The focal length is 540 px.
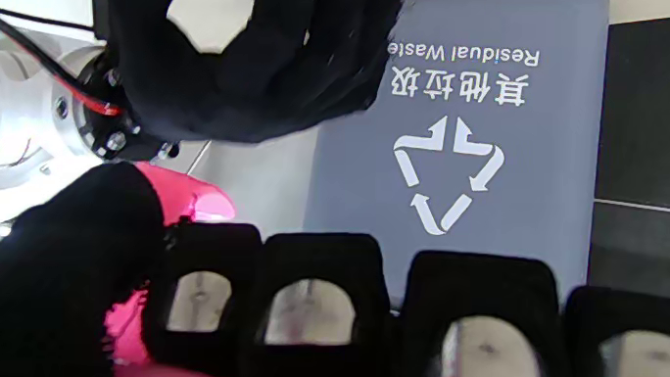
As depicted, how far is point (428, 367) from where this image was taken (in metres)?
0.064

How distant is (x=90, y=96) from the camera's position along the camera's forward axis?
296 millimetres

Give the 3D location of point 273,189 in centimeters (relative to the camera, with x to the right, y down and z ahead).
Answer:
(-10.8, 0.2, 94.5)

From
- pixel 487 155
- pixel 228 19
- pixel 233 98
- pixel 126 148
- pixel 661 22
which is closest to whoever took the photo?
pixel 233 98

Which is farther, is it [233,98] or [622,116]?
[622,116]

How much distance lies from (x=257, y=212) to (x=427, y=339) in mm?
916

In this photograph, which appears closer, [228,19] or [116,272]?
[116,272]

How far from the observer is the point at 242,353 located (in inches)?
2.91

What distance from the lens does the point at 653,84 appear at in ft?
1.551

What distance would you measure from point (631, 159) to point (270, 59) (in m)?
0.397

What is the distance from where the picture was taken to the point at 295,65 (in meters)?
0.224

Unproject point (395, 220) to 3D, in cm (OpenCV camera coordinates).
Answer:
(4.4, 2.4, 39.5)

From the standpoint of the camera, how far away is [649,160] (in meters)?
0.472

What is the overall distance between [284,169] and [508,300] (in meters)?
0.875

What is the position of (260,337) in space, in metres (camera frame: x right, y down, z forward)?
(-0.010, 0.020, 0.071)

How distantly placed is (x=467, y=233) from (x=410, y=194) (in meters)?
0.049

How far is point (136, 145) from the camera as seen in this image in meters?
0.317

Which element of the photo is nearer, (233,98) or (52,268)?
(52,268)

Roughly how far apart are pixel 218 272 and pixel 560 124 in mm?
333

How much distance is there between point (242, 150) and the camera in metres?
1.013

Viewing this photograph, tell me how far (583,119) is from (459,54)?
95 millimetres

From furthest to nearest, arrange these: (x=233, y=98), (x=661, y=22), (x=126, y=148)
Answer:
(x=661, y=22) → (x=126, y=148) → (x=233, y=98)

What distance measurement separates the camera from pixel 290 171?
3.030ft
